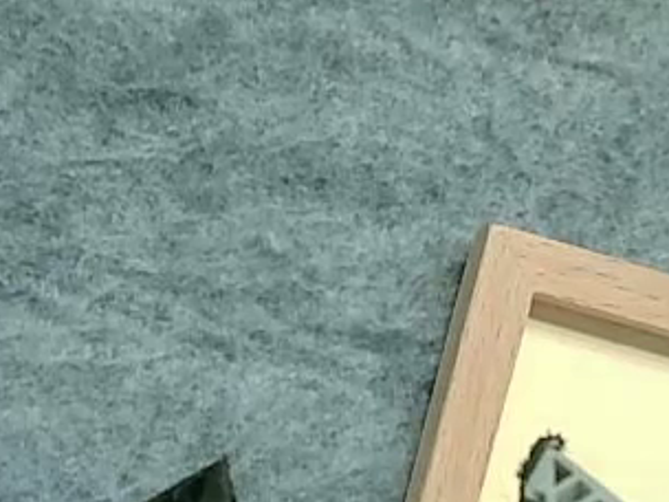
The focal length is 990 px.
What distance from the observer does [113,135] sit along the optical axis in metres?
0.17

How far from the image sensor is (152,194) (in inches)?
6.71

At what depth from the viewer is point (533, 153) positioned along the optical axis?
0.18 meters

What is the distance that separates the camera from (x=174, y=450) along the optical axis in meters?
0.17

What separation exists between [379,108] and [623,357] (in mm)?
62

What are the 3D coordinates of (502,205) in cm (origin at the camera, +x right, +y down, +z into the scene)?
(3.0, -0.8, 18.0)

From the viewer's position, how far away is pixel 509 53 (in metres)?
0.18

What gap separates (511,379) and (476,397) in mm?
10

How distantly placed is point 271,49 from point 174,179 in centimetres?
2.8

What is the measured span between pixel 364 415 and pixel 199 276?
0.123ft

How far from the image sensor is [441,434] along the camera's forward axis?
0.542ft

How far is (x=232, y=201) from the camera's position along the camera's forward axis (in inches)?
6.79

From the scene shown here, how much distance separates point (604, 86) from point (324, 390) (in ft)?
0.24

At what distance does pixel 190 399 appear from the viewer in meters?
0.17

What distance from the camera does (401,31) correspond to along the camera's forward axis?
18.0 cm

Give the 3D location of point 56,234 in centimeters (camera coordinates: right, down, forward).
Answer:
(-4.7, -0.3, 16.7)

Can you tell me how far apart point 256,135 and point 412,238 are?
0.03m

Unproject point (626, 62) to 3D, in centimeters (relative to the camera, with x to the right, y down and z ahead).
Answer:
(5.2, -3.3, 18.5)
